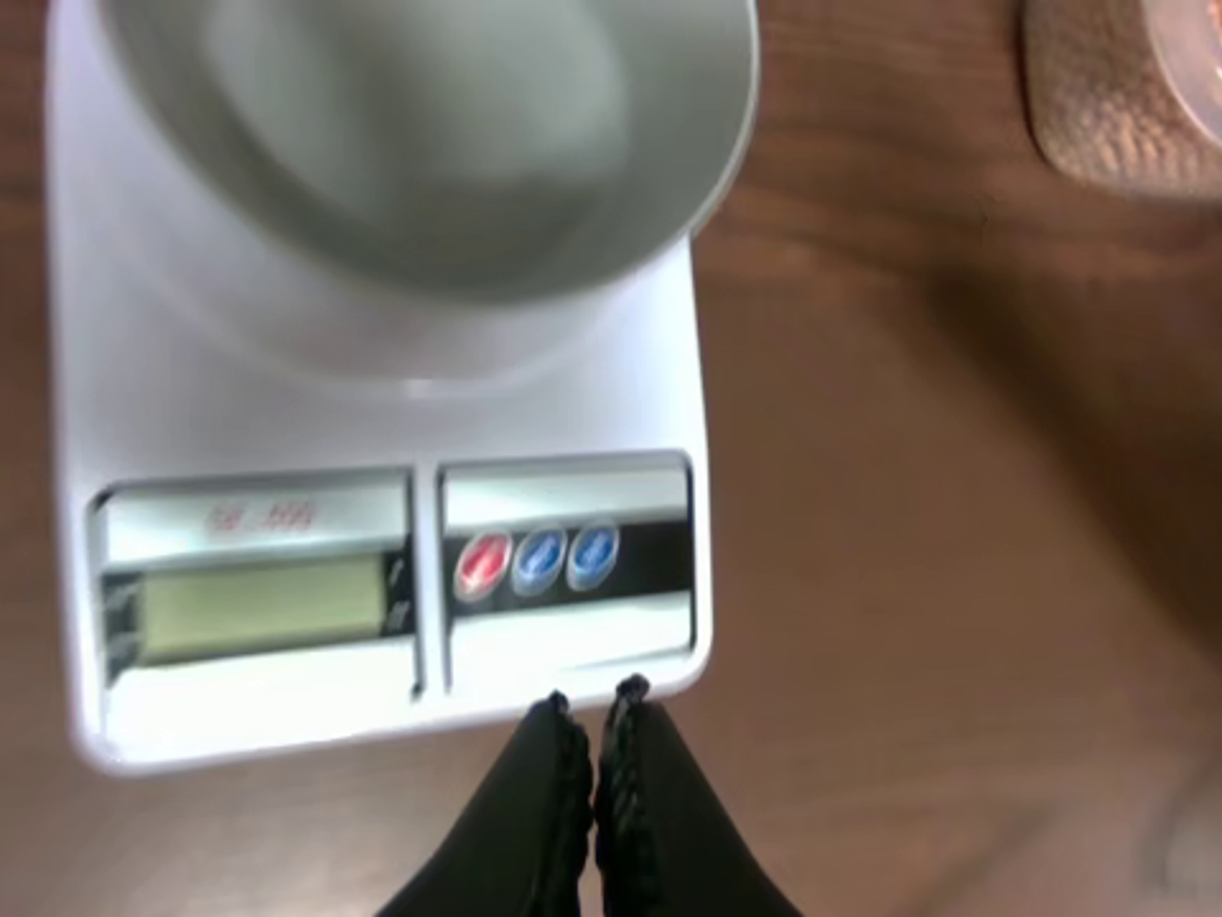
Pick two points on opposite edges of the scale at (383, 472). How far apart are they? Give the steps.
True size ~ 15.1 cm
Opposite edges: (56, 388), (697, 371)
Size in the image = sqrt((697 - 56)**2 + (388 - 371)**2) = 641 px
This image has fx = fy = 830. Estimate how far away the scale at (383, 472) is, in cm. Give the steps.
Depth = focal length * true size / size in the image = 830 * 15.1 / 641 = 19.6 cm
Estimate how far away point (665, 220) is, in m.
0.164
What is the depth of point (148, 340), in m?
0.181
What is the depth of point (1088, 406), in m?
0.301
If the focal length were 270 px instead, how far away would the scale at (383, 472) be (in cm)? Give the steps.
Depth = focal length * true size / size in the image = 270 * 15.1 / 641 = 6.4 cm
